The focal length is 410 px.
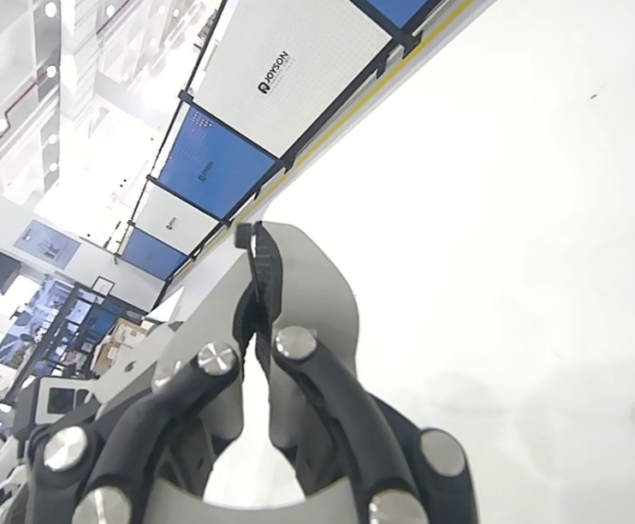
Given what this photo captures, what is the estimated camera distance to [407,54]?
2240 mm

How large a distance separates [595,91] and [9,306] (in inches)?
245.17

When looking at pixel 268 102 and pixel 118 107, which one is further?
pixel 118 107

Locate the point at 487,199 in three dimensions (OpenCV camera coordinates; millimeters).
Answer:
(109, -42, 267)

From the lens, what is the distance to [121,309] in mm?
3957

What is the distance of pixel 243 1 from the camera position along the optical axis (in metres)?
2.211

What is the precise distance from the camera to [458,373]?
218 mm

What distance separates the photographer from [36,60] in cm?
560.8

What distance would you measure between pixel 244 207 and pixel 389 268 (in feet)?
11.961

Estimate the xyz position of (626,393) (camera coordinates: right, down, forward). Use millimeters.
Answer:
(111, 47, 157)

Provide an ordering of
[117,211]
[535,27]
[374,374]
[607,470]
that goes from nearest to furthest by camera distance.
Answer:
[607,470], [374,374], [535,27], [117,211]

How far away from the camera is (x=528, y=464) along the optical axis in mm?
170

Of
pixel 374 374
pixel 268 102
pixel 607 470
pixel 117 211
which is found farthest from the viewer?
pixel 117 211

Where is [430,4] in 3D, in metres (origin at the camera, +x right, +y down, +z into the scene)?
(0.580, -1.349, 2.090)

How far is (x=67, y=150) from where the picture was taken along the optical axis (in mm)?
5932

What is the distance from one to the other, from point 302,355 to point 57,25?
7.979 m

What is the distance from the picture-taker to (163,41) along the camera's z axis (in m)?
6.239

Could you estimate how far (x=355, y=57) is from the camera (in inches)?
94.20

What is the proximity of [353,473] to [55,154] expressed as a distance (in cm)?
760.1

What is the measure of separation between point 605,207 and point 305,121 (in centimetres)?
287.2

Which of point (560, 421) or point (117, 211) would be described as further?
point (117, 211)

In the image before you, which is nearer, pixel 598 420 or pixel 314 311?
pixel 314 311

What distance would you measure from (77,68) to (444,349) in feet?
25.065
